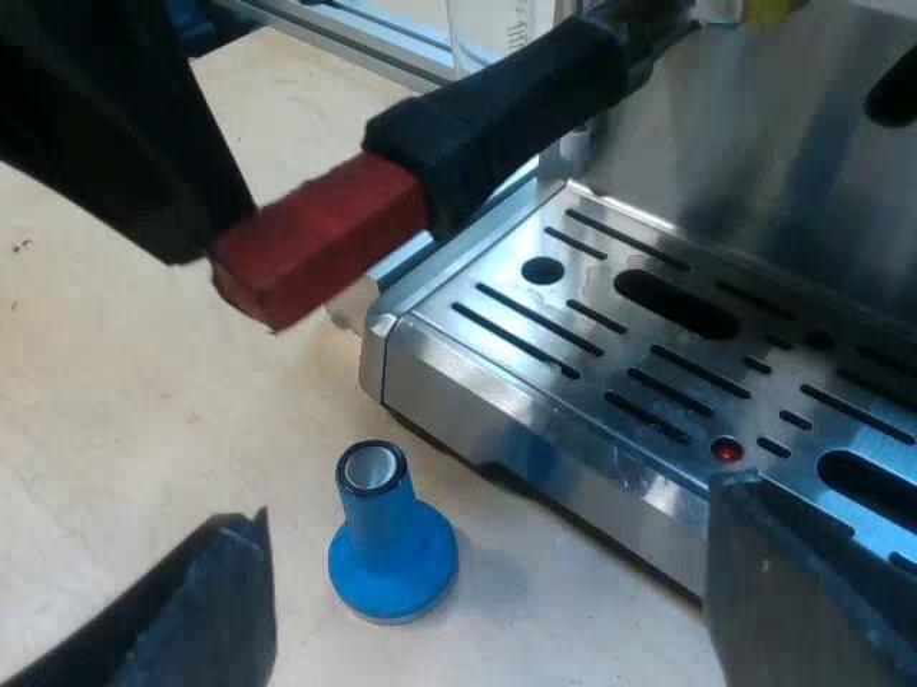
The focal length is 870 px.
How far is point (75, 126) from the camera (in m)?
0.17
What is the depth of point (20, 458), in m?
0.40
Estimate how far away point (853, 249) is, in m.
0.34
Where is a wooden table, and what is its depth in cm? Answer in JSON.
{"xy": [115, 415], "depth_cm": 41.8}
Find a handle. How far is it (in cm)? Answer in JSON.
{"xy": [502, 100], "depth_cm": 21.6}
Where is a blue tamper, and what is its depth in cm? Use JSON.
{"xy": [387, 544], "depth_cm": 31.6}
